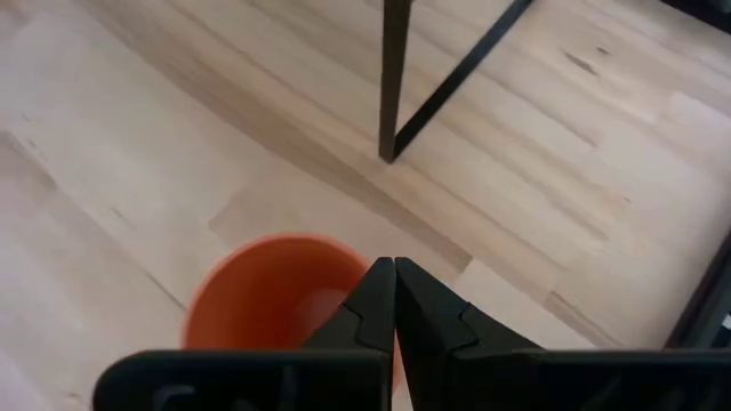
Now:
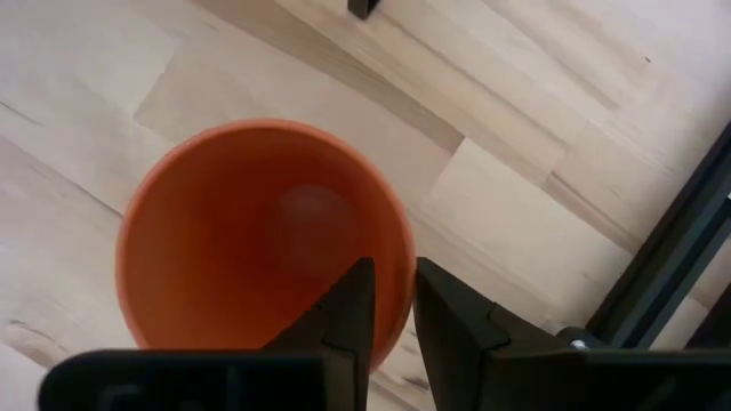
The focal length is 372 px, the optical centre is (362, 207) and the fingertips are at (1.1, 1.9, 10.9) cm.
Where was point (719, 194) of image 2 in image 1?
[714, 319]
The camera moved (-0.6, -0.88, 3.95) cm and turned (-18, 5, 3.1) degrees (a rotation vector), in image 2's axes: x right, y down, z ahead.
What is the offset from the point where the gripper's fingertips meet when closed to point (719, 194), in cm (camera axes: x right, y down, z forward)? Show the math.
In image 1: (714, 319)
Lens distortion: small
Without the rotation = (714, 319) rotated by (18, -5, -3.1) degrees = (649, 179)
Parallax in x = 649 − 719 = -70 px
Pixels from centre = 649 − 362 = 287 px
Depth = (focal length × move right − pixels from centre × move ahead) ÷ parallax = (372 × (-0.6) − 287 × 3.95) ÷ (-70) = (-223.2 − 1133.65) ÷ (-70) = -1356.85 ÷ (-70) = 19.4 cm
Right of the camera ≈ 18.9 cm
Down from the camera ≈ -0.7 cm
Offset = (right, down, depth) − fingertips = (18.9, -0.7, 19.4) − (1.1, 1.9, 10.9) = (17.8, -2.6, 8.5) cm
Is that point where the fingertips would close? no
